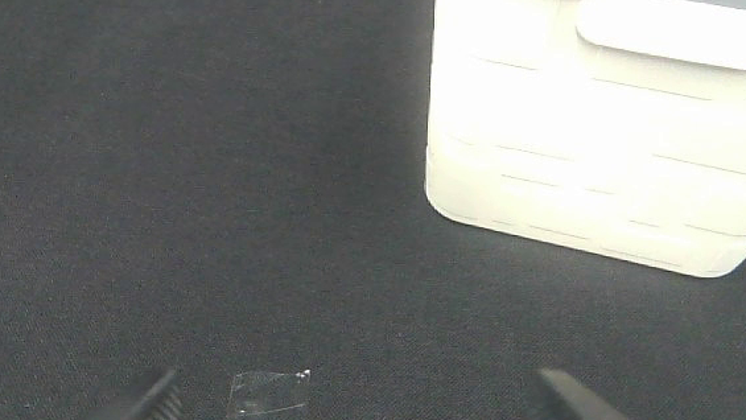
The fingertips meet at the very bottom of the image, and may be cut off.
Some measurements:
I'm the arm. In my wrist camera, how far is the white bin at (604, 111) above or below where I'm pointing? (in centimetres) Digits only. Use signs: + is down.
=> -1.5
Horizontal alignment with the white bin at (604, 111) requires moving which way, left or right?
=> right
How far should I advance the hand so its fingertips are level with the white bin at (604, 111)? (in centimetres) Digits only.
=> 24.1
